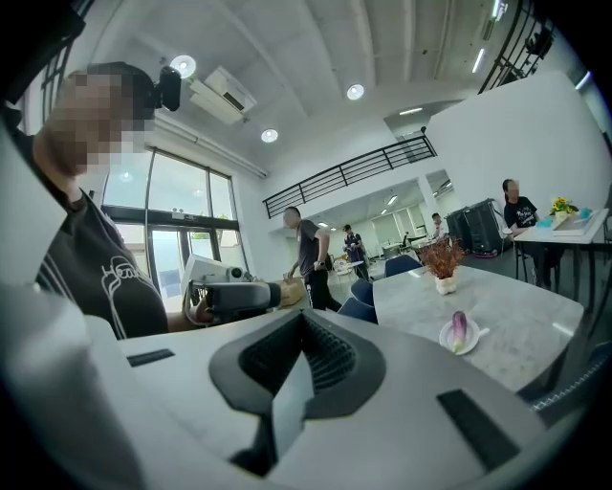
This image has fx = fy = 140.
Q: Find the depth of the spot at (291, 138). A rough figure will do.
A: Approximately 5.3 m.
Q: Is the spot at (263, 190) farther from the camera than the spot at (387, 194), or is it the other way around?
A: The spot at (263, 190).
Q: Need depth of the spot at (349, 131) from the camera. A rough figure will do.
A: Approximately 4.5 m.
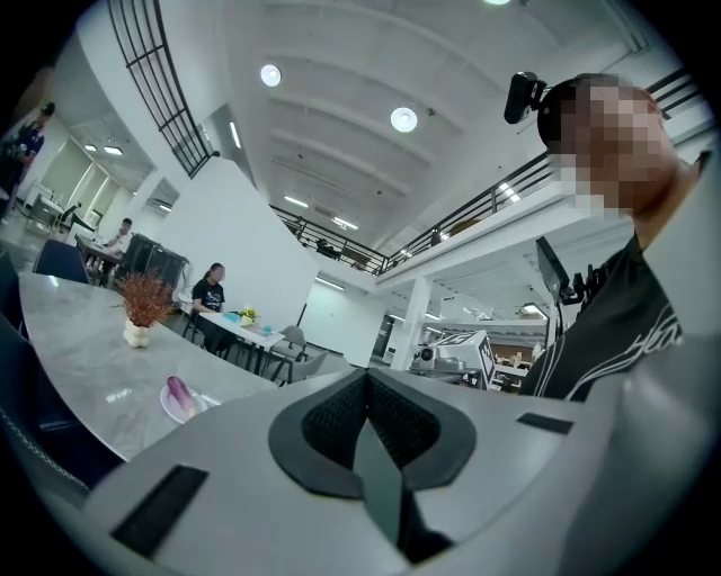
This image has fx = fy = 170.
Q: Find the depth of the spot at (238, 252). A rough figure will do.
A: Approximately 3.1 m.
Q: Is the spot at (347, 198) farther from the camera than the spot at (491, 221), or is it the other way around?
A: The spot at (347, 198).
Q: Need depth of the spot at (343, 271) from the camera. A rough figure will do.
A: Approximately 5.5 m.
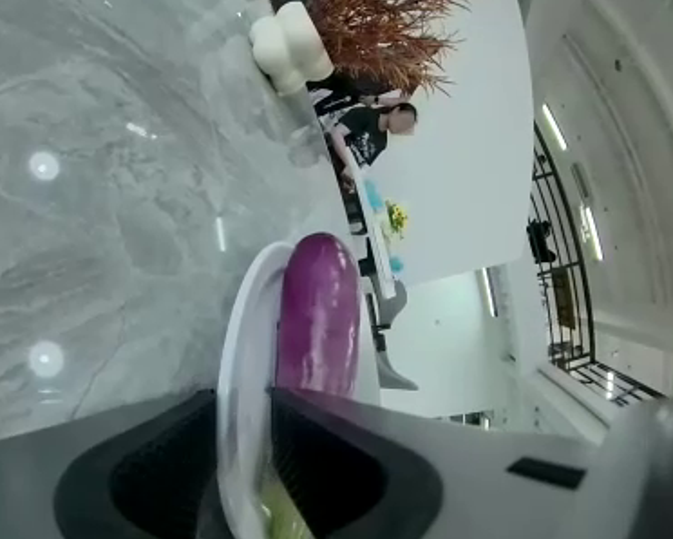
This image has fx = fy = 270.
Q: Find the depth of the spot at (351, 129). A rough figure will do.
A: Approximately 1.9 m.
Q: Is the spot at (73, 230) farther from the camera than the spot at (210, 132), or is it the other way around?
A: The spot at (210, 132).
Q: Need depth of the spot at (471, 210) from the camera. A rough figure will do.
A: Approximately 3.2 m.
